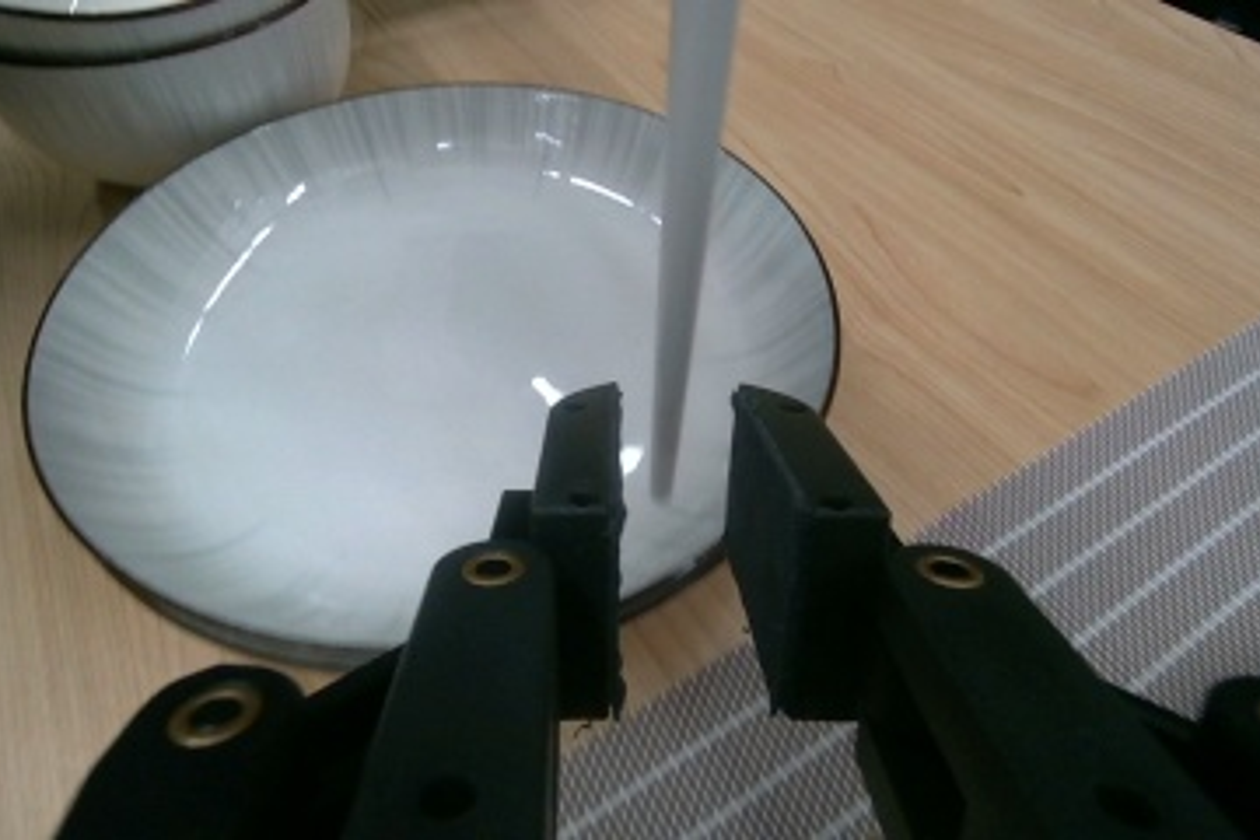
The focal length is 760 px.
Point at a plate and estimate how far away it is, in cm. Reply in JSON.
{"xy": [295, 351], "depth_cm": 20.0}
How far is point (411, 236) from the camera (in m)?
0.227
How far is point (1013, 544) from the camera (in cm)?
18.0
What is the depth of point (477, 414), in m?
0.192
